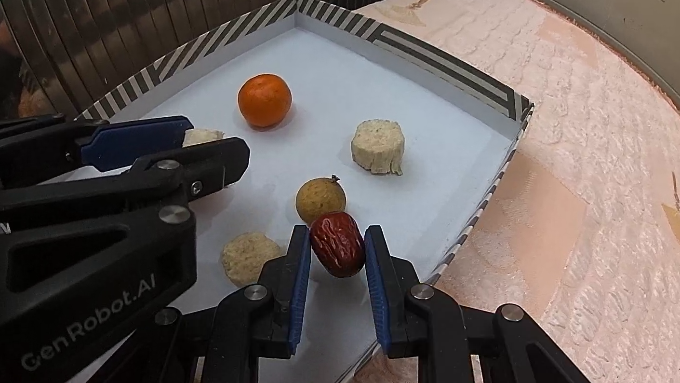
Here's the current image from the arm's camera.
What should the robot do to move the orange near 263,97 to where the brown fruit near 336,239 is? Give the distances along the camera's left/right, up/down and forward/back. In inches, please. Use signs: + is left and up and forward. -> [-2, -3, -2]
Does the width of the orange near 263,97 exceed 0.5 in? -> Yes.
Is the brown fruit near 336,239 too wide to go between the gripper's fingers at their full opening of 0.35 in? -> Yes.
